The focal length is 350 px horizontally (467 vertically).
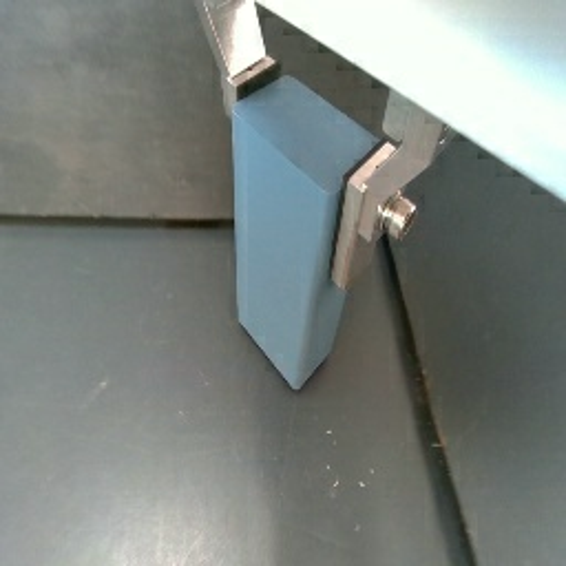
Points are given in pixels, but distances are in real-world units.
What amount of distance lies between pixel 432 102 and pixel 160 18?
20.6 cm

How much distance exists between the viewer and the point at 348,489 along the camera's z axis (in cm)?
16.7

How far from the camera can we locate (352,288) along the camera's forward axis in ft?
0.74

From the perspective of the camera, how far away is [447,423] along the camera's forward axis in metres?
0.17

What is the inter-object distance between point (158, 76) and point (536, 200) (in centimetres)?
22.6

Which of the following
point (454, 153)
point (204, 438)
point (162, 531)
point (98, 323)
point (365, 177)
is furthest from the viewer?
point (454, 153)

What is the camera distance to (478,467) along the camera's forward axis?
0.513ft

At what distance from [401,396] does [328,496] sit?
0.196ft

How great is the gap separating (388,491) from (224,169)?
174 millimetres

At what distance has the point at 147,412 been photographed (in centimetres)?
17.9

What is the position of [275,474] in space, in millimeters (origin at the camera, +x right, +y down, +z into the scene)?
(-1, 69, 168)

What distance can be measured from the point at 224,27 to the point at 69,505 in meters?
0.17

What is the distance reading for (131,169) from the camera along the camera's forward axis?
0.23 m

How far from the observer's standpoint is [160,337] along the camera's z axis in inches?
7.88

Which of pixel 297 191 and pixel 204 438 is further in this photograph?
pixel 204 438

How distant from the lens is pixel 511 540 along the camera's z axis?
14.1 cm

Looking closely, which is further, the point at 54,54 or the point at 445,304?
the point at 54,54

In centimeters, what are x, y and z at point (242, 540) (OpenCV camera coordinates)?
(-1.5, 8.6, 15.4)

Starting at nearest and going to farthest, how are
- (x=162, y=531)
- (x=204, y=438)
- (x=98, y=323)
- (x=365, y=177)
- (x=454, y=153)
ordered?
(x=365, y=177), (x=162, y=531), (x=204, y=438), (x=98, y=323), (x=454, y=153)

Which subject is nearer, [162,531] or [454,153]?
[162,531]

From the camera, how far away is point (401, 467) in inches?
6.82

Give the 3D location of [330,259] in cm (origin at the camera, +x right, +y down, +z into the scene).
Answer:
(2.1, -0.7, 13.5)

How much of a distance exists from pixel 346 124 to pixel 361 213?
3.5cm
